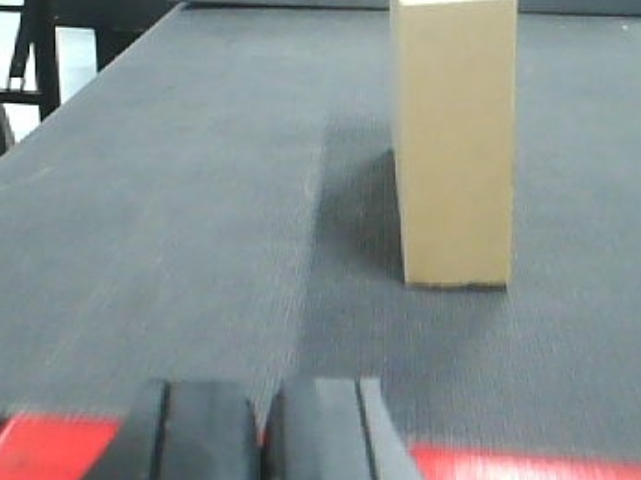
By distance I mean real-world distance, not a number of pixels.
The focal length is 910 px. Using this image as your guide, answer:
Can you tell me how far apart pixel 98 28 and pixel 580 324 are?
4.417 ft

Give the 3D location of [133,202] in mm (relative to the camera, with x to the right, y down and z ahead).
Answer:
(-118, -24, 571)

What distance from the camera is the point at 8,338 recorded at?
42.2cm

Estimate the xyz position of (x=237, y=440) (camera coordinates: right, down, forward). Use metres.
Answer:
(-0.009, 0.021, 0.099)

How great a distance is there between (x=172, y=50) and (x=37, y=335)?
590mm

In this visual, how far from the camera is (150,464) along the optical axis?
0.10 m

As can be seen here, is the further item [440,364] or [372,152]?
[372,152]

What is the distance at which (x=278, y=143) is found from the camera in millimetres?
682

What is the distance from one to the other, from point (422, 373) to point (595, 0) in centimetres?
84.4

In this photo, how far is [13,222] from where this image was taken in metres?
0.54

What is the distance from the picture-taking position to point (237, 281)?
0.48 metres

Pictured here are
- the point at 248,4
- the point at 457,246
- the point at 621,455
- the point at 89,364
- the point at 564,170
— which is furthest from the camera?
the point at 248,4

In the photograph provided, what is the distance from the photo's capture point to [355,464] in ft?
0.32

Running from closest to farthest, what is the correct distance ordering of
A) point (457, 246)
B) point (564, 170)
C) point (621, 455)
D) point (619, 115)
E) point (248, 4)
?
point (621, 455) → point (457, 246) → point (564, 170) → point (619, 115) → point (248, 4)

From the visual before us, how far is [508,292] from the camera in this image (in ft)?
1.57

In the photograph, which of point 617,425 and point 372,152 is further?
point 372,152

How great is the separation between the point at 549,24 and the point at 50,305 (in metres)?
0.80

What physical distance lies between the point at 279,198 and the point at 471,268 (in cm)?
16.0

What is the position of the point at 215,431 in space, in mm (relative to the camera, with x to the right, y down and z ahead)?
(-12, 21, 101)

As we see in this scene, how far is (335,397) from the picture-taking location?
108 millimetres

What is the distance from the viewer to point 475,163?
434 millimetres

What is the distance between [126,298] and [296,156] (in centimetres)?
23.2

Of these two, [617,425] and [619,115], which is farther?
[619,115]
